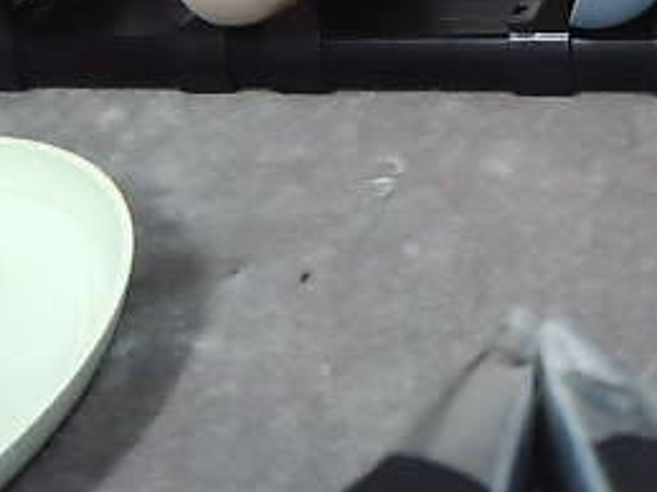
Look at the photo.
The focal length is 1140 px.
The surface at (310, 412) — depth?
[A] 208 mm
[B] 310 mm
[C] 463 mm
B
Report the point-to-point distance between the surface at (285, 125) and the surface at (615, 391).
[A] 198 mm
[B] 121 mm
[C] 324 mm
C
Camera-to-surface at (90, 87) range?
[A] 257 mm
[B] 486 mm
B
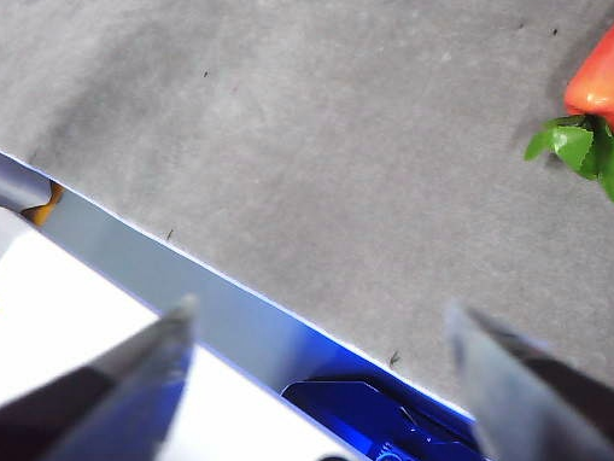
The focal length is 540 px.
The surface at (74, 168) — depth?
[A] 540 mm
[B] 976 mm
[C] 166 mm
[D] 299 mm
A
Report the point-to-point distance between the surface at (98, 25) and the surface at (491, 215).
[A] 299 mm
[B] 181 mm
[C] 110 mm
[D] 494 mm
D
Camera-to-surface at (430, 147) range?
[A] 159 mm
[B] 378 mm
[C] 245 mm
B
